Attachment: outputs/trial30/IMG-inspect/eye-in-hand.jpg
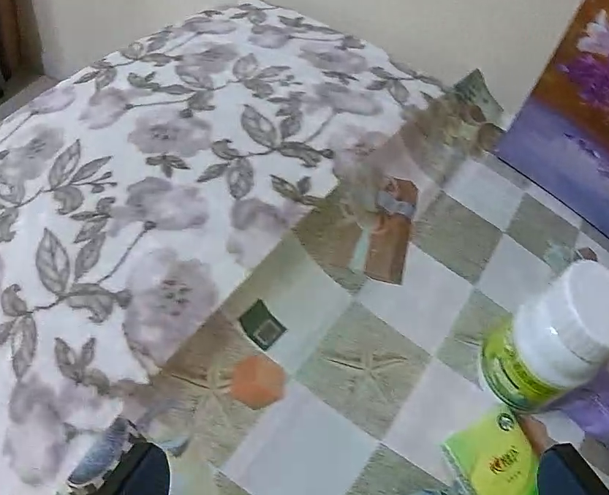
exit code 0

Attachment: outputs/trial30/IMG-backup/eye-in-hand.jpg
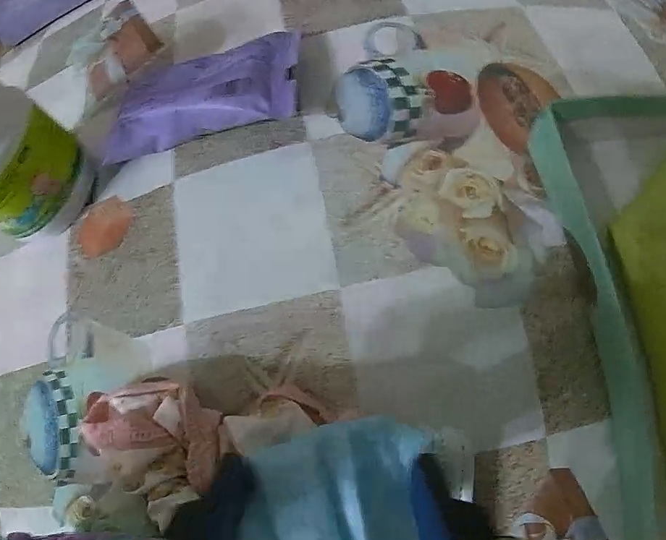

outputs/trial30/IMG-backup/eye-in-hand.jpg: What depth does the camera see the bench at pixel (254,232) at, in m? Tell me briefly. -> Looking through the camera, the bench at pixel (254,232) is about 0.174 m away.
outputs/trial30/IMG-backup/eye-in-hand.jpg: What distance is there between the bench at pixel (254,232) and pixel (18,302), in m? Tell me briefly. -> The actual distance between the bench at pixel (254,232) and pixel (18,302) is close to 0.132 m.
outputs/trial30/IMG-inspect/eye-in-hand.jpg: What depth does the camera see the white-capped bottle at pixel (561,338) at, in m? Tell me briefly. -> The distance from the camera to the white-capped bottle at pixel (561,338) is 0.188 m.
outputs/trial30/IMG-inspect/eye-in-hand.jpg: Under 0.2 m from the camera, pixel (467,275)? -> No.
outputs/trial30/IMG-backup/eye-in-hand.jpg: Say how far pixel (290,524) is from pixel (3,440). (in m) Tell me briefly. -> Measured point to point, pixel (290,524) and pixel (3,440) are 0.164 m apart.
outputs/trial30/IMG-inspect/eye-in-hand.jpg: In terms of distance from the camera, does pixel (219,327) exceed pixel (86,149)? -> No.
